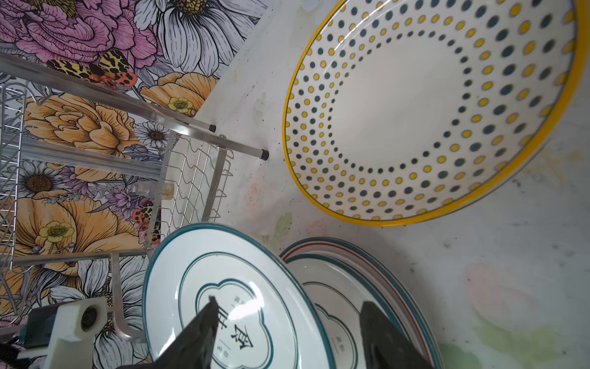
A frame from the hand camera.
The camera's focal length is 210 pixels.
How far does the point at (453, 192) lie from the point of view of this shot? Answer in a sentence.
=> In this image, the depth of the point at (453, 192) is roughly 13.7 centimetres.
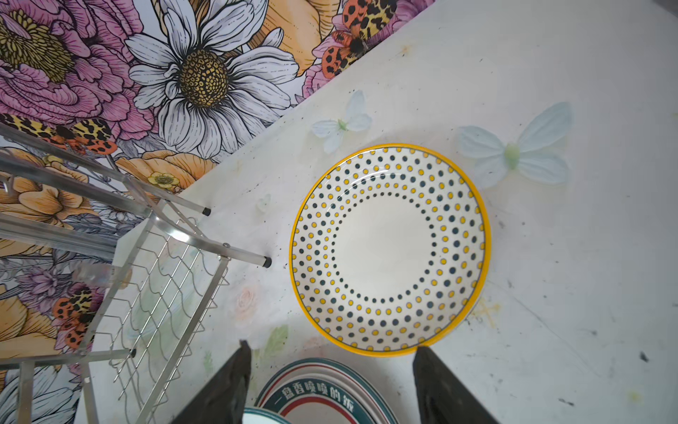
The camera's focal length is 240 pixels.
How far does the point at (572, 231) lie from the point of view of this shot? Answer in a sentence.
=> In this image, the depth of the point at (572, 231) is roughly 21.7 centimetres.
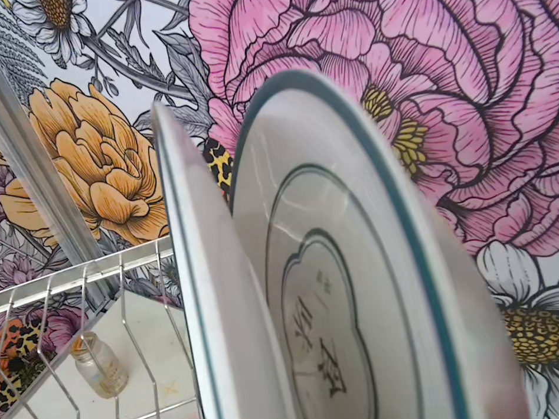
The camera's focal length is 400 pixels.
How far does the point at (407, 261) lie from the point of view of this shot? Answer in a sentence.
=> In this image, the depth of the point at (407, 261) is roughly 8.5 centimetres.
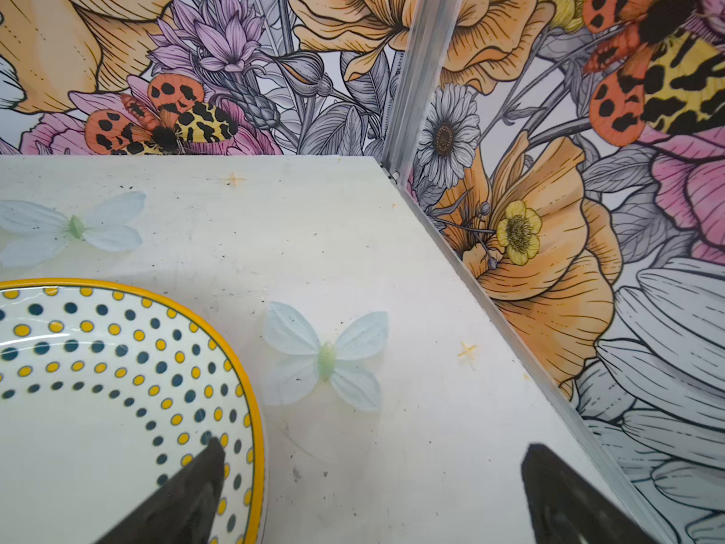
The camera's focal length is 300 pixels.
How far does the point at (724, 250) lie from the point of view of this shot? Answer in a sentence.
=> In this image, the depth of the point at (724, 250) is roughly 19.0 centimetres.
